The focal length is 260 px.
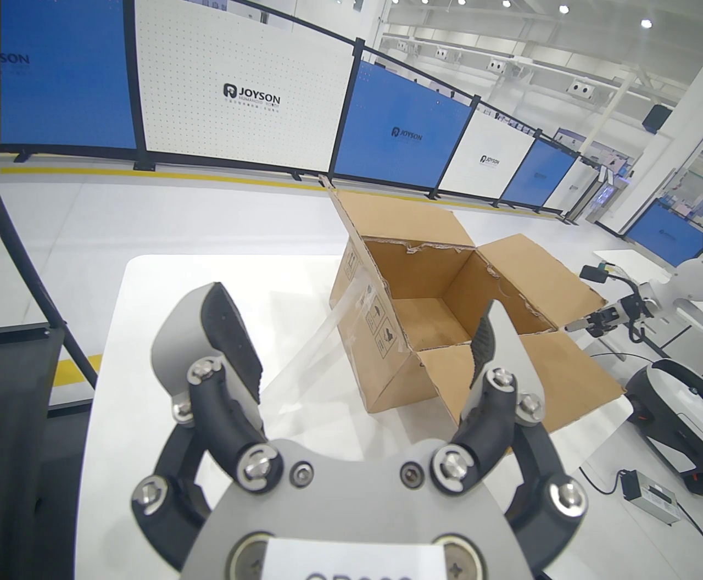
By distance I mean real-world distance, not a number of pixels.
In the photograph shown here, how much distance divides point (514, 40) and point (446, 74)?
4.365 feet

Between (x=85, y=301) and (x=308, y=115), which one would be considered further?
(x=308, y=115)

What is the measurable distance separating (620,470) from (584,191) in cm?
524.4

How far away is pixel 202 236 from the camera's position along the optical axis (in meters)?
1.54

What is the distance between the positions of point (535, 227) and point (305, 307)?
4.36 meters

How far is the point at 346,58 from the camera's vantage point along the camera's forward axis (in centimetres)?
195.9

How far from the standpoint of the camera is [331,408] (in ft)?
1.25

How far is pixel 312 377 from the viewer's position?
411 mm

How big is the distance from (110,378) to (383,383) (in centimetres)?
35.5

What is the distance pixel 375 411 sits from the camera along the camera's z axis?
39.6 centimetres

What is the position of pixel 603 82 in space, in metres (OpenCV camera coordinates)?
(4.316, -3.666, 4.102)

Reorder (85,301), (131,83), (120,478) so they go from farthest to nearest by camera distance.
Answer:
(131,83)
(85,301)
(120,478)

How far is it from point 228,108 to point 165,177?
2.290ft

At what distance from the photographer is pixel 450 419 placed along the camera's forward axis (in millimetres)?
419

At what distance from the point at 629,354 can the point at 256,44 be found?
3476mm

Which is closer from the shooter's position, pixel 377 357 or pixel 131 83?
pixel 377 357

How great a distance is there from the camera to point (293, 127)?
2153 millimetres

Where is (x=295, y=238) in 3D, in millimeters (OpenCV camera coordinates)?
(-432, -357, 1808)

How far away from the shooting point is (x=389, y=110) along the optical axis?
2380 millimetres

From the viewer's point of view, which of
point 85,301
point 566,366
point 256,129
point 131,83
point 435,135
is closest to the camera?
point 566,366

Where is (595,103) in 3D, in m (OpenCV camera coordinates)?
(4.229, -3.343, 4.260)

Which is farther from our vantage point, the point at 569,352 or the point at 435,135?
the point at 435,135

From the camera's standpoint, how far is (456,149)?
2976 mm
